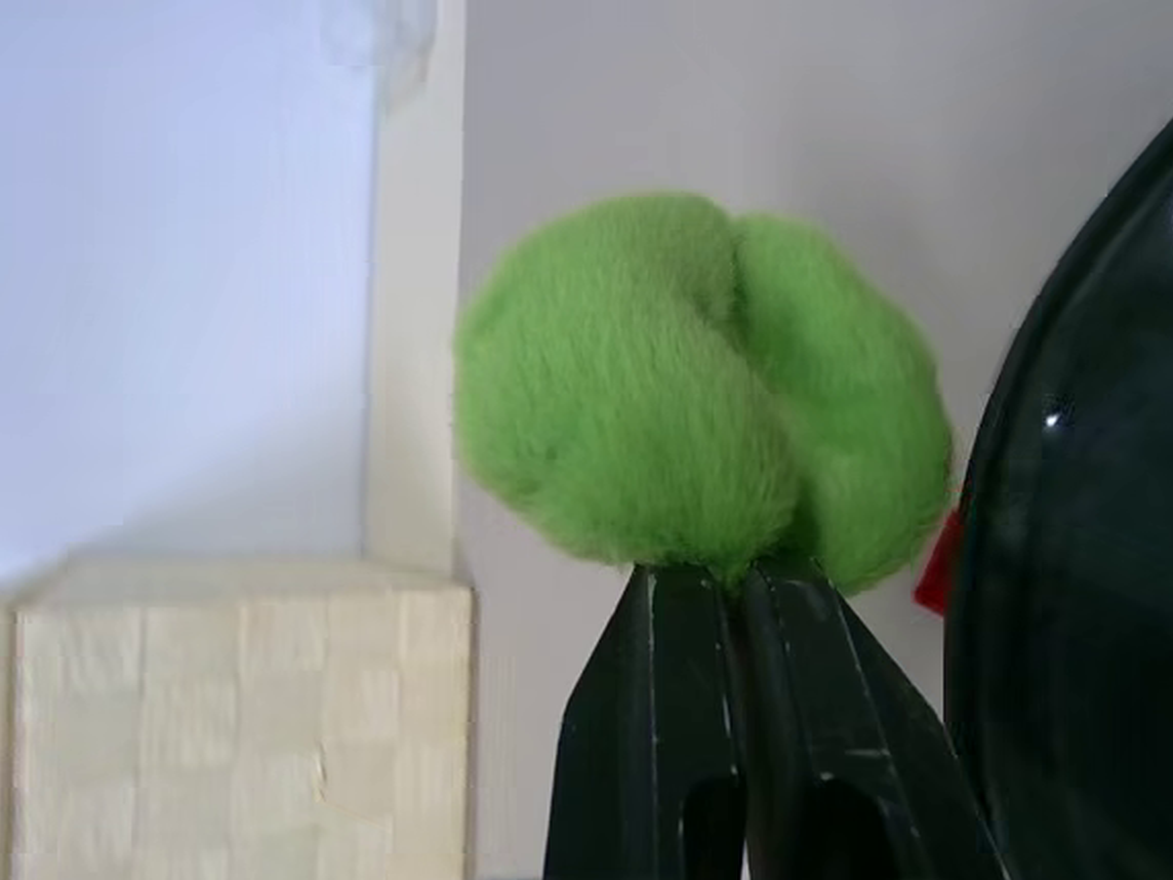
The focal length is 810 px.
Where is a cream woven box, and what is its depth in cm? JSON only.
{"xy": [240, 733], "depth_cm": 32.3}
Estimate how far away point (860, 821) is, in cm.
6.1
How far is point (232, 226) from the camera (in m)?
0.508
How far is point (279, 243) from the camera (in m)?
0.522
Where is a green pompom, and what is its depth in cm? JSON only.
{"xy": [692, 388], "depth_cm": 8.9}
